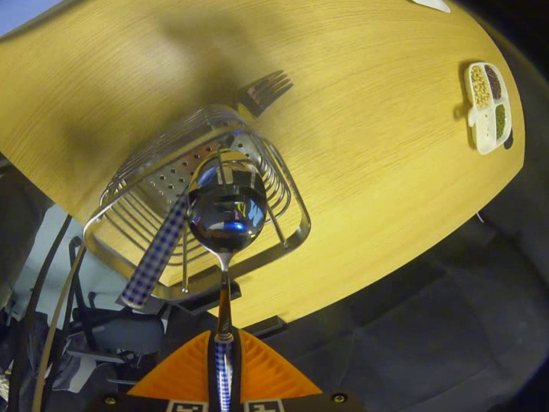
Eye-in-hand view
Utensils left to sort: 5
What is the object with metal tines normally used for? Picking up food to eat
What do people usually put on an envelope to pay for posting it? A postage stamp
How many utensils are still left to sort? There are 5 utensils left to sort.
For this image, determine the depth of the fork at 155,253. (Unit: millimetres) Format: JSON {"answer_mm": 123}
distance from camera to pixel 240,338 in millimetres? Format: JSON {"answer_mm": 112}
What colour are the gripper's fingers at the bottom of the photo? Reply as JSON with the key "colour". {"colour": "orange"}
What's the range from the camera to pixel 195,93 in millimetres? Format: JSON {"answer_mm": 165}
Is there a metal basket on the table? Yes, there is.
